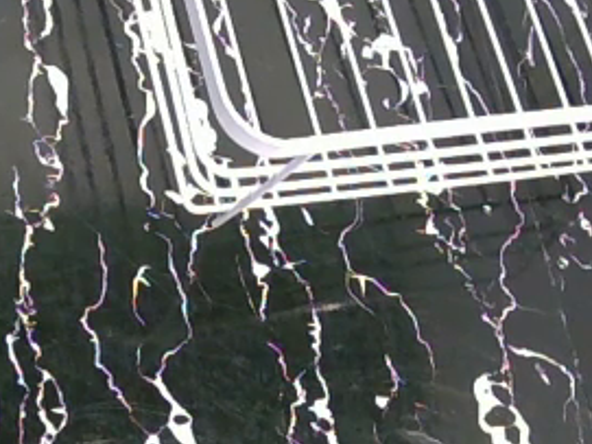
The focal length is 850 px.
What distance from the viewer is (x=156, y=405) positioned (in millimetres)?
355

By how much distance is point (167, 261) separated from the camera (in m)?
0.385

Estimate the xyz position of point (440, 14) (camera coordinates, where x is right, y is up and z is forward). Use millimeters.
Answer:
(77, 113, 511)

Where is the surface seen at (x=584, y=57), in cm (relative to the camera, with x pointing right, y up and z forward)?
(16.3, 9.2, 54.2)

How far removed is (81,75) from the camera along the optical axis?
40.7 cm

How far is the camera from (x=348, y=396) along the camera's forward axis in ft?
1.289

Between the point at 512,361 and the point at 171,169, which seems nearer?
the point at 171,169

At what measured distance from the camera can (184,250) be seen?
39.1 centimetres

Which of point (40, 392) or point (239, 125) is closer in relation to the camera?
point (239, 125)

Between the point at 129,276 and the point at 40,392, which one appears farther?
the point at 129,276

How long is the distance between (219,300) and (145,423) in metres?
0.068

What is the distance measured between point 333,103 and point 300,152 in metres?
0.166

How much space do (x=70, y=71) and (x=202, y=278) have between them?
0.118 m

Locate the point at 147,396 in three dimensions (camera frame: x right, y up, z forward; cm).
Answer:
(-6.3, -7.5, 35.6)

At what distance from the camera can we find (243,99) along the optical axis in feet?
1.433

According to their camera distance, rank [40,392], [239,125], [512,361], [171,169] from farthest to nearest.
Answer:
1. [512,361]
2. [171,169]
3. [40,392]
4. [239,125]

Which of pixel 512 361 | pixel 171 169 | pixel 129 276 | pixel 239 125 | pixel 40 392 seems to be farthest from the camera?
pixel 512 361

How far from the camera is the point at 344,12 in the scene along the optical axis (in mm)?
486

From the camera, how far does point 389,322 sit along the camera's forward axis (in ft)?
1.370

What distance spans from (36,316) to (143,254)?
57 mm

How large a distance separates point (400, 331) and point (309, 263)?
5.5cm

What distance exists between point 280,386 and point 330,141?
132mm

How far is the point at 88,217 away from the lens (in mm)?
379
